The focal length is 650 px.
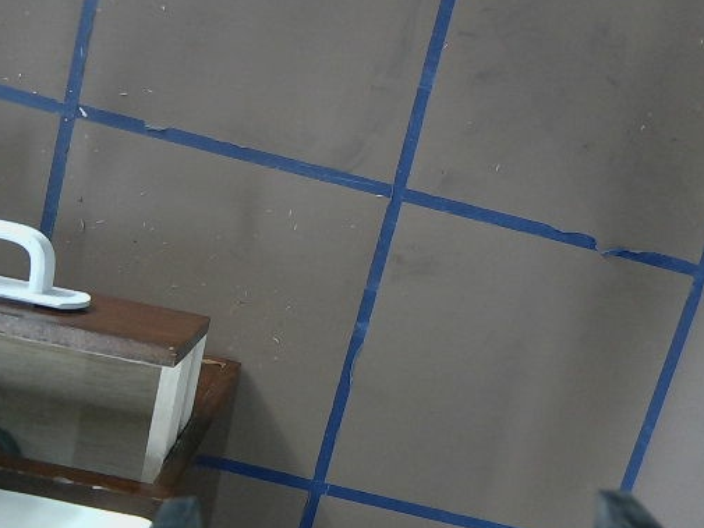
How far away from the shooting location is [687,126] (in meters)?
0.47

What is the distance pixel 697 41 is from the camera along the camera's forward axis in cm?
46.5

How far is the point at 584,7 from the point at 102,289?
0.40 m

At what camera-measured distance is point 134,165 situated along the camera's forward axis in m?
0.47

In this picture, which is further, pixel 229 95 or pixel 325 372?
pixel 325 372

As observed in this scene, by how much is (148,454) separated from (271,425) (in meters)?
0.19

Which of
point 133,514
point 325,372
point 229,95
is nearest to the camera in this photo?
point 133,514

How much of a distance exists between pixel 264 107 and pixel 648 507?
1.420ft

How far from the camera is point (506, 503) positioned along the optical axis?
0.51m

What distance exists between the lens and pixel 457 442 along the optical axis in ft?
1.66

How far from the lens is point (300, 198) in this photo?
0.48m

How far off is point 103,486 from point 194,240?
22.8 centimetres

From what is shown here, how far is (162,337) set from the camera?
0.33 m

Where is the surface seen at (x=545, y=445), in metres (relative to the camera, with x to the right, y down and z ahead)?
(0.152, 0.142, 0.507)

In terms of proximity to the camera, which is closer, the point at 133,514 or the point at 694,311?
the point at 133,514

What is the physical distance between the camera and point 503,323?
49.2 cm

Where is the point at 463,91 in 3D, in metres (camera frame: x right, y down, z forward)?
(0.080, -0.124, 0.467)

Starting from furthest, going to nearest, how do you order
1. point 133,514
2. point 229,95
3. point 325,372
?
point 325,372, point 229,95, point 133,514

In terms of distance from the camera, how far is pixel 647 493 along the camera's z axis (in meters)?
0.51

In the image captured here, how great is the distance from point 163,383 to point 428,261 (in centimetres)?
23.1

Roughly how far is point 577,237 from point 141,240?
324mm

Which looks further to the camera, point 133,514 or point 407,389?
point 407,389

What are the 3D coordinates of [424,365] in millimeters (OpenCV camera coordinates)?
(55, 78, 496)
